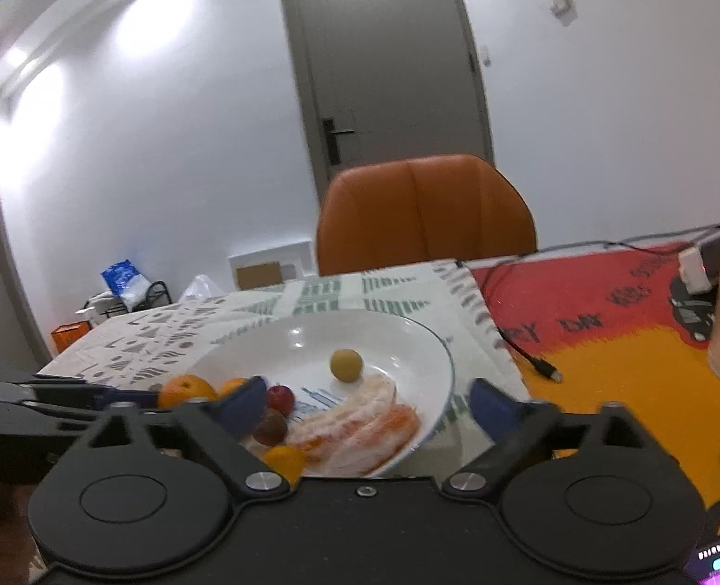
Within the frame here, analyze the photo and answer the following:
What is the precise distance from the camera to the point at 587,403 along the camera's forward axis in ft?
0.65

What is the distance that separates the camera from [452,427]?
0.21m

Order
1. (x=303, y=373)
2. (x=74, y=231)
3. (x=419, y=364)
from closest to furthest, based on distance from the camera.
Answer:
1. (x=419, y=364)
2. (x=303, y=373)
3. (x=74, y=231)

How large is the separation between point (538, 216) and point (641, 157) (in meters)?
0.66

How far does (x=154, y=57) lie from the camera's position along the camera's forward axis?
1346 mm

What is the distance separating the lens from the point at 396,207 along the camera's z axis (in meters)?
0.74

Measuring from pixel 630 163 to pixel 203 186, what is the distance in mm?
1804

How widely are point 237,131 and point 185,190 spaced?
1.399 ft

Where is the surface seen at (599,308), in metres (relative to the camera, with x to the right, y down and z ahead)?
(0.254, 0.016, 0.307)

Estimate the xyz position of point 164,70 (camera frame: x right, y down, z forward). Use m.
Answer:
(-1.072, -1.213, 1.382)

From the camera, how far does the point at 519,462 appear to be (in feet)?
0.20

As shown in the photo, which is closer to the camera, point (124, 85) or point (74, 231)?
point (124, 85)

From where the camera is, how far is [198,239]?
1.73 m

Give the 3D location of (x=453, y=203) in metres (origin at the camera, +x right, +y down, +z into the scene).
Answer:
(0.208, -0.199, 0.739)

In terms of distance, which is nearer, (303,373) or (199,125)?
(303,373)

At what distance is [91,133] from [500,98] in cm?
227.5

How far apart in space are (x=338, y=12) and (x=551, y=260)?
1.62 m

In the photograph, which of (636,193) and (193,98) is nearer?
(636,193)

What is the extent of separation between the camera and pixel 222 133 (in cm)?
153.3

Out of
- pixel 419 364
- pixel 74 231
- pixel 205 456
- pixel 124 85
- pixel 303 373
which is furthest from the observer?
pixel 74 231

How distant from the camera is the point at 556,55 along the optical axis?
736 mm

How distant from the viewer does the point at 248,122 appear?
1514 mm

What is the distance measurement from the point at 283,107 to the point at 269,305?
1.40m
